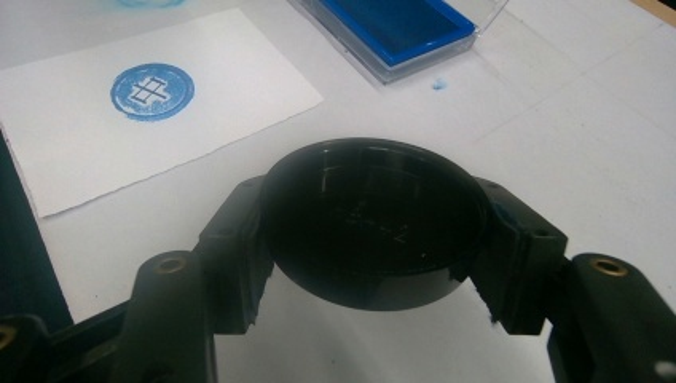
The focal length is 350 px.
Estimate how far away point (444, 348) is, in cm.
14.2
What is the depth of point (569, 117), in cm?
23.2
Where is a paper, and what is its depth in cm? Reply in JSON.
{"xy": [118, 109], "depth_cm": 18.2}
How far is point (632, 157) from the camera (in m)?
0.220
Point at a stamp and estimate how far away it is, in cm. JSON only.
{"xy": [153, 86], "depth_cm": 19.4}
